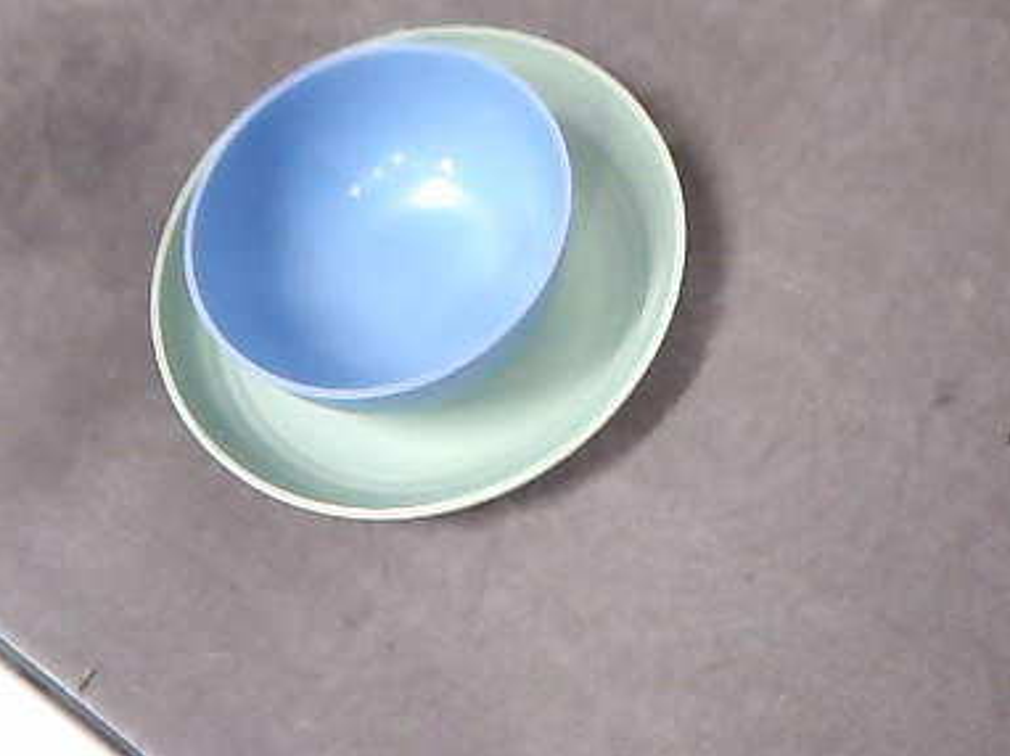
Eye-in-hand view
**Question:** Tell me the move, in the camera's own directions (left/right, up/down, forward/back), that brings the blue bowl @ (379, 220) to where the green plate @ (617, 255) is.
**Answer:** 8.7 cm to the right; 1.7 cm down; 1.8 cm back

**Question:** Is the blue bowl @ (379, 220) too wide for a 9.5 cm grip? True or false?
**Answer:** True

